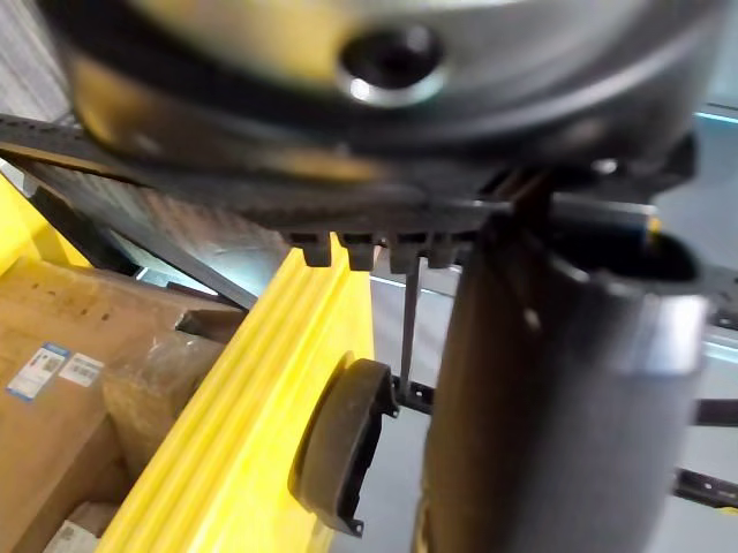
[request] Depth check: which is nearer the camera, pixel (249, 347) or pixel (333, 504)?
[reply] pixel (249, 347)
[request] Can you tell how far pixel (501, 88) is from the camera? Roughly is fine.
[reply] 4cm
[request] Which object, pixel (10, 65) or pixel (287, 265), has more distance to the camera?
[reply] pixel (10, 65)
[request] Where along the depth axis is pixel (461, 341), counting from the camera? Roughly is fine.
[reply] 6cm
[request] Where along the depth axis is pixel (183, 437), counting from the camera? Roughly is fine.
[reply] 19cm
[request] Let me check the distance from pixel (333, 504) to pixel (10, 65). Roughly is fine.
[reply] 91cm
